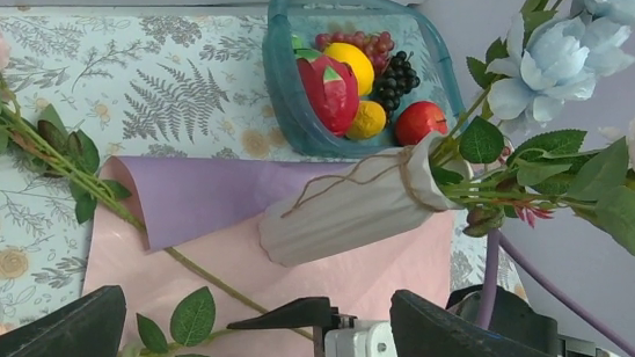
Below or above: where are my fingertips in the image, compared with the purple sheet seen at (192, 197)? Below
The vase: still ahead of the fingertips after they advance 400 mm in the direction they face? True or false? False
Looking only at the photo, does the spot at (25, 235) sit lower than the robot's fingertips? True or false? False
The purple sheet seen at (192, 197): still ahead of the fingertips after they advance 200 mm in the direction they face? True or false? True
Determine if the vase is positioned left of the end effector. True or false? False
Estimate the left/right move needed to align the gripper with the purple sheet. 72 mm left
